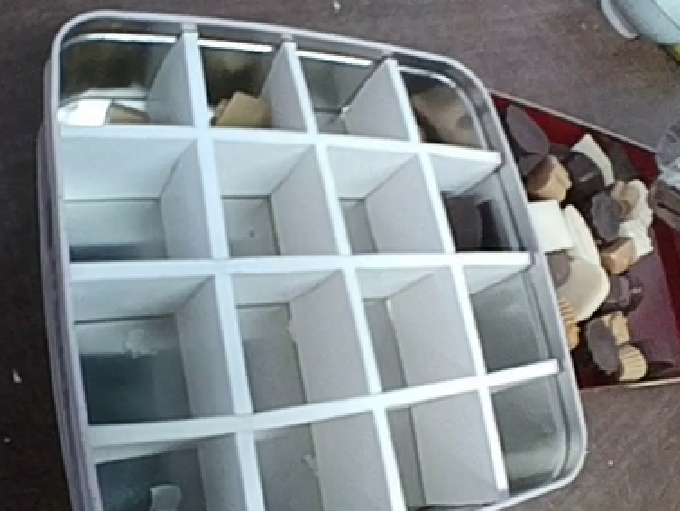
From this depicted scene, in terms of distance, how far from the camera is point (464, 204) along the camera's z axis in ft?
0.858

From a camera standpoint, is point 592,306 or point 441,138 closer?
point 441,138

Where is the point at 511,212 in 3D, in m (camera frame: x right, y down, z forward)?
(0.073, -0.019, 0.253)

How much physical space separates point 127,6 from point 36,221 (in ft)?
0.382

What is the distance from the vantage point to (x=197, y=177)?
186 mm

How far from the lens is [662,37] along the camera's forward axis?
47.7 cm

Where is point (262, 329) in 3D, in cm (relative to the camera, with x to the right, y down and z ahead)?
(-2.9, 2.8, 22.6)

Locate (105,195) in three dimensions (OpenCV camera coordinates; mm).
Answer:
(-85, -23, 209)

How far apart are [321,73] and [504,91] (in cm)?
16.8

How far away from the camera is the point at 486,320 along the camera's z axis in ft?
0.825

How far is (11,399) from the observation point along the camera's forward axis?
175 millimetres

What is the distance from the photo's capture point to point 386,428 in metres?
0.183

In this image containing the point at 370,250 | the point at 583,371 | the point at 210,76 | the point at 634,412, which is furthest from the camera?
the point at 634,412

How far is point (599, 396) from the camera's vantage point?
1.035ft

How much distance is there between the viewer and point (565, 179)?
1.056 ft

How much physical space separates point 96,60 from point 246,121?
2.46 inches

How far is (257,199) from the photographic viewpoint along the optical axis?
0.243 m

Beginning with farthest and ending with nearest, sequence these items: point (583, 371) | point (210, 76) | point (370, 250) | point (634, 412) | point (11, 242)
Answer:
point (634, 412), point (583, 371), point (370, 250), point (210, 76), point (11, 242)

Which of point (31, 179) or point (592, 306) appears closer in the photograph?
point (31, 179)

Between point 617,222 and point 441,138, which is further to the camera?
point 617,222

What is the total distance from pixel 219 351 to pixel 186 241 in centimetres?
4.5

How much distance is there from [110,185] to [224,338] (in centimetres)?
7.6

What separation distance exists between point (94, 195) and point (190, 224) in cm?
4.4
